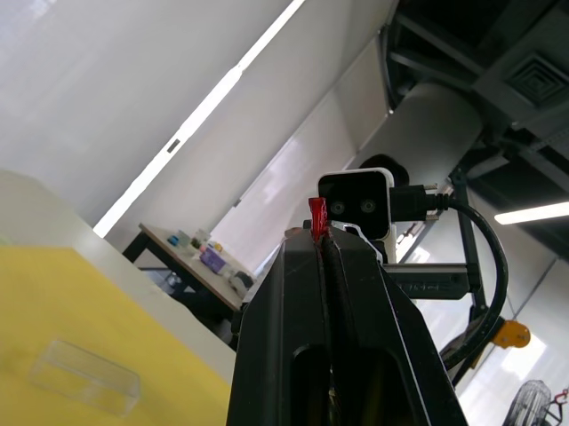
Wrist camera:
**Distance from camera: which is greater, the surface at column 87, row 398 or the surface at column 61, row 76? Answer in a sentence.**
The surface at column 61, row 76, it's more distant.

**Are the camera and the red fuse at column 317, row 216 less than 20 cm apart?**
Yes.

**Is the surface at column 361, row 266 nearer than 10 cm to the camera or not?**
Yes.

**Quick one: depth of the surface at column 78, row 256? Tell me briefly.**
Around 57.9 cm.

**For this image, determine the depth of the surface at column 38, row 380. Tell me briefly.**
Looks like 28.8 cm.

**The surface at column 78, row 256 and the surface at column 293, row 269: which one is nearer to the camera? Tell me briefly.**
Closer: the surface at column 293, row 269

